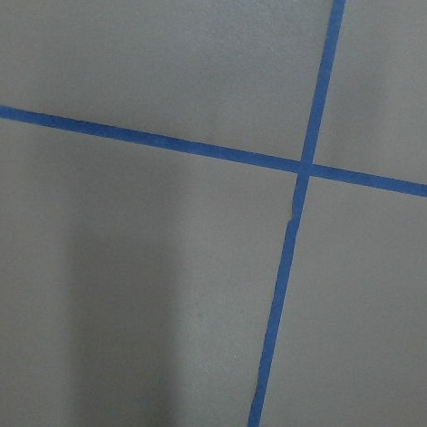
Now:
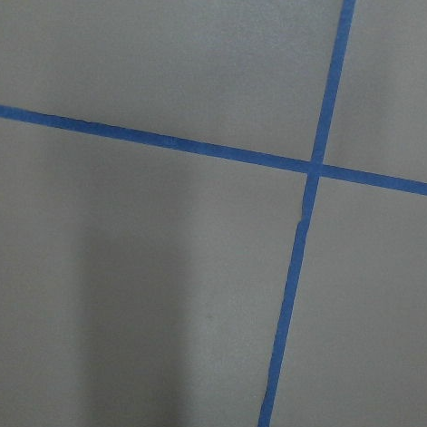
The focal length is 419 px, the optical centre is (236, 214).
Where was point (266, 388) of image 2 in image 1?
[257, 387]
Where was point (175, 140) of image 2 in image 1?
[165, 140]
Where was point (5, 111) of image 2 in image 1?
out of view
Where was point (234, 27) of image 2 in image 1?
[225, 27]
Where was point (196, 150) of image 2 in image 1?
[186, 149]
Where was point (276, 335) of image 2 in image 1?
[267, 334]
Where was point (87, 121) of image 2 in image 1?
[77, 120]
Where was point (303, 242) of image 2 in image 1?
[293, 241]
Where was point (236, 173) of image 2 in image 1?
[226, 172]
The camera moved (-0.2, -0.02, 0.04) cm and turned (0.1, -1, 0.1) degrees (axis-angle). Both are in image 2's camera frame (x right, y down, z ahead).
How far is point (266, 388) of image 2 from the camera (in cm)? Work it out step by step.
Same point in image 1: (257, 387)
Lens distortion: small
With the camera's turn undone = (257, 387) rotated by (-0.1, 1, -0.1) degrees = (265, 388)
Shift in x = 265 - 266 = -1 px, too small to triangulate
Depth ≈ 36.0 cm
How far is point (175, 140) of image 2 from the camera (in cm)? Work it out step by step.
Same point in image 1: (165, 140)
Lens distortion: small
With the camera's turn undone = (165, 140) rotated by (-0.1, 1, -0.1) degrees = (172, 141)
Shift in x = 172 - 175 = -3 px, too small to triangulate
Depth ≈ 34.1 cm
